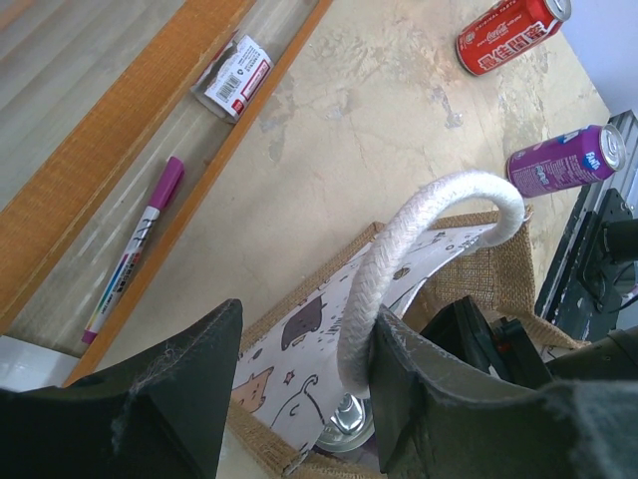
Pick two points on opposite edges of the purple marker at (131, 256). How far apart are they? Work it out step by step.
Real span ~ 14.0 cm
Edges: (88, 343), (179, 161)
Span in pixels = sqrt((179 - 88)**2 + (343 - 161)**2) = 203 px
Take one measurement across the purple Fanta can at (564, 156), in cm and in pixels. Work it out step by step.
Real span ~ 6.0 cm
Edges: (558, 137), (574, 185)
Span in pixels = sqrt((574 - 558)**2 + (185 - 137)**2) = 51 px
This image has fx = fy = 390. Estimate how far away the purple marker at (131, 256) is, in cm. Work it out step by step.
Depth = focal length * real span / span in pixels = 390 * 14.0 / 203 = 26.9 cm
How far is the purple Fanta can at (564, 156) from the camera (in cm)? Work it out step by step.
Depth = focal length * real span / span in pixels = 390 * 6.0 / 51 = 45.9 cm
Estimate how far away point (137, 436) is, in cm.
6.5
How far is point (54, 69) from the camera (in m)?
0.270
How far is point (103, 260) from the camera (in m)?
0.268
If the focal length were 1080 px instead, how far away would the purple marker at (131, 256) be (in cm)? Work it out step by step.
Depth = focal length * real span / span in pixels = 1080 * 14.0 / 203 = 74.5 cm
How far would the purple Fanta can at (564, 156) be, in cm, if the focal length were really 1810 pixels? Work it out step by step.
Depth = focal length * real span / span in pixels = 1810 * 6.0 / 51 = 212.9 cm
